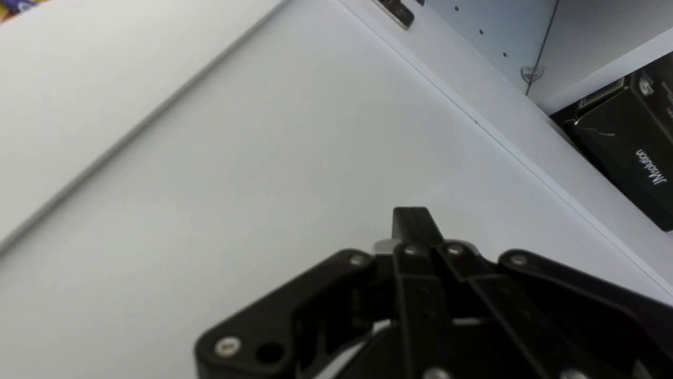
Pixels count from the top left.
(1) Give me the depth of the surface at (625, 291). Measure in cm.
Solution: Somewhere near 10 cm.
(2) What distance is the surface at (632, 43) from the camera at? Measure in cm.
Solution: It's roughly 28 cm from the lens.
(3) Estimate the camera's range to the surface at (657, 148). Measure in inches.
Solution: I'd estimate 12 in.
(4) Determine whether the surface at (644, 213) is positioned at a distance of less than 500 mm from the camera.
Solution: Yes
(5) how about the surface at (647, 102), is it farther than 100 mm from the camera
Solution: Yes
